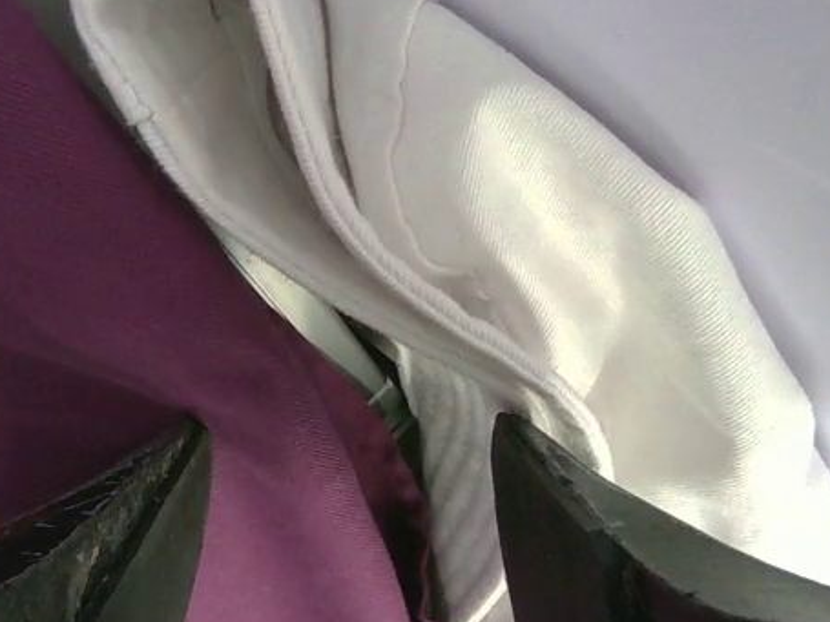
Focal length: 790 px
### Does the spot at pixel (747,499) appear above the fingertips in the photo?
No.

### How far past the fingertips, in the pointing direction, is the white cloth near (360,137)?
3.2 cm more.

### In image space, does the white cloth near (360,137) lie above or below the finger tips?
The white cloth near (360,137) appears above the finger tips in the picture.

